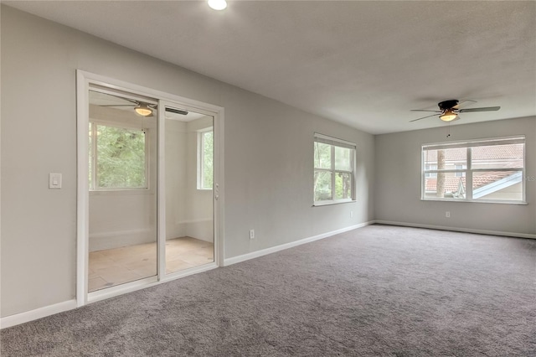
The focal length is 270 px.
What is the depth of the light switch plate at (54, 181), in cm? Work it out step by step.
Endpoints: (55, 172), (55, 189)
Real span ~ 13.9 cm
Span in pixels = 189 - 172 = 17 px
Depth = focal length * real span / span in pixels = 270 * 13.9 / 17 = 220.8 cm
